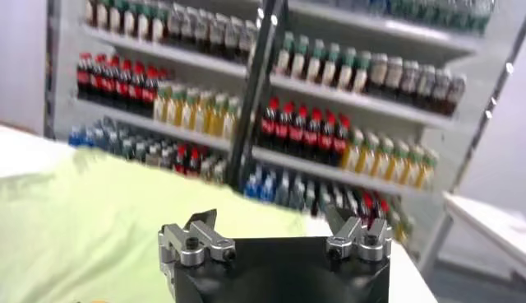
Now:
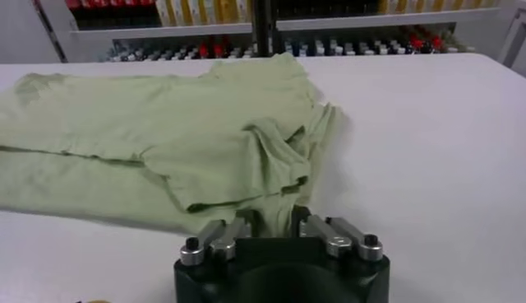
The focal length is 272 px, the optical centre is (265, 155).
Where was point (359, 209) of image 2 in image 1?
out of view
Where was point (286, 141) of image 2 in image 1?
hidden
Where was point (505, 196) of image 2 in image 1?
out of view
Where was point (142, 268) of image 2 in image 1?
out of view
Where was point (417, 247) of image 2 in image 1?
out of view
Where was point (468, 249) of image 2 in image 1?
out of view
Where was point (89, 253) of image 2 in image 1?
out of view
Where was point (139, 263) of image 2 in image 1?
out of view
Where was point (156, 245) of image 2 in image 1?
out of view
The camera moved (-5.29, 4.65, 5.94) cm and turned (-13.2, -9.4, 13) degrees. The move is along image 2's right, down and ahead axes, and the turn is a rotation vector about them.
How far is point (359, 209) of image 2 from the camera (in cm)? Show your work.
In image 1: out of view, so can't triangulate
Depth: about 25.0 cm
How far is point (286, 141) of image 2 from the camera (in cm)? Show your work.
In image 1: hidden, so can't triangulate
Depth: about 32.3 cm
